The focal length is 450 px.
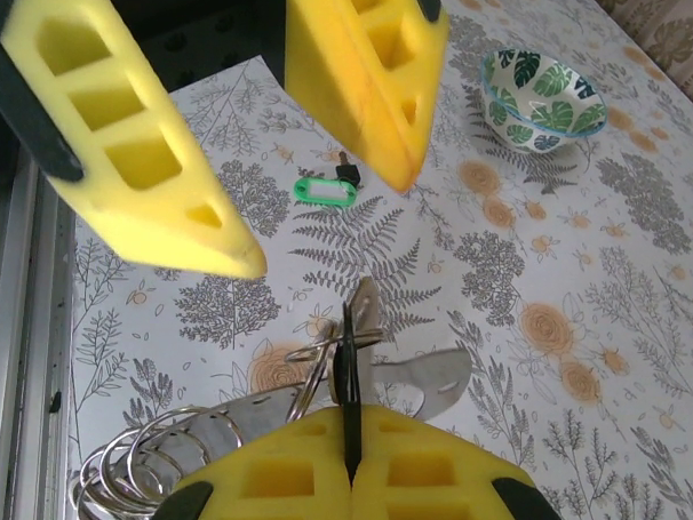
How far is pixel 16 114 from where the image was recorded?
7.4 cm

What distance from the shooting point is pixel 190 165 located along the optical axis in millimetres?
83

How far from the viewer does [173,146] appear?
0.270 feet

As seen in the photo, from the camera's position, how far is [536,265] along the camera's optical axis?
358mm

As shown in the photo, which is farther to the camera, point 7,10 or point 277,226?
point 277,226

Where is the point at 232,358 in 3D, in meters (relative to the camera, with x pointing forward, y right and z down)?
(0.264, -0.067, 0.058)

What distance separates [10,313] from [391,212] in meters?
0.259

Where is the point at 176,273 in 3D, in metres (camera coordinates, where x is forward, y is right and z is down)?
(0.286, -0.109, 0.009)

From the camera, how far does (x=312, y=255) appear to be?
316mm

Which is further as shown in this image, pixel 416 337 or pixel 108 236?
pixel 416 337

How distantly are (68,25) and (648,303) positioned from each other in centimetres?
41.9

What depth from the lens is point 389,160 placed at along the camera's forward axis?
0.108 metres

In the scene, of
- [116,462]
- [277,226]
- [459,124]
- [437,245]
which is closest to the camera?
[116,462]

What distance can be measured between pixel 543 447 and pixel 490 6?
22.26 inches

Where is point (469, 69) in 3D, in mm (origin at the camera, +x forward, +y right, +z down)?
(498, 138, -214)

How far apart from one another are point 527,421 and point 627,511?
7.4 cm

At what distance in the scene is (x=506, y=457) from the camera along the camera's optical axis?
0.877 ft

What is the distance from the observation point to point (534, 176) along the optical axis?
419 mm

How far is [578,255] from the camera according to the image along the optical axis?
1.228ft

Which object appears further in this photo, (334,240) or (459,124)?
(459,124)

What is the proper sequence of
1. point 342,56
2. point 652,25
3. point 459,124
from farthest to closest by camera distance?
point 652,25 → point 459,124 → point 342,56

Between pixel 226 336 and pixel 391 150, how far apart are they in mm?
198

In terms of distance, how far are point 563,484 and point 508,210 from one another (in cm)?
21.4
